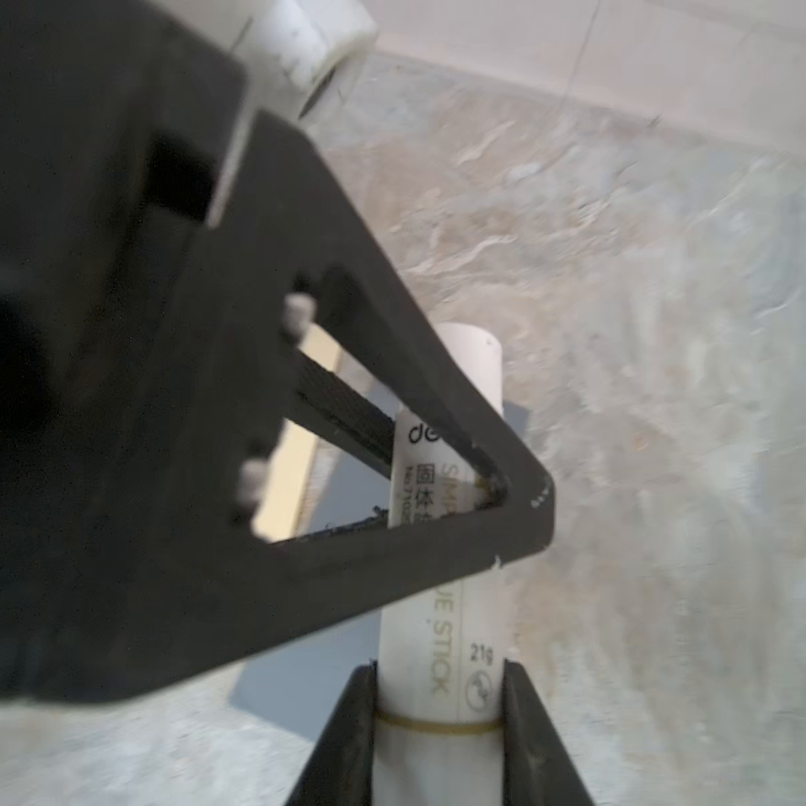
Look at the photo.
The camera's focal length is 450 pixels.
| claw tip to the white glue stick at x=446, y=631 distance | 1.9 centimetres |
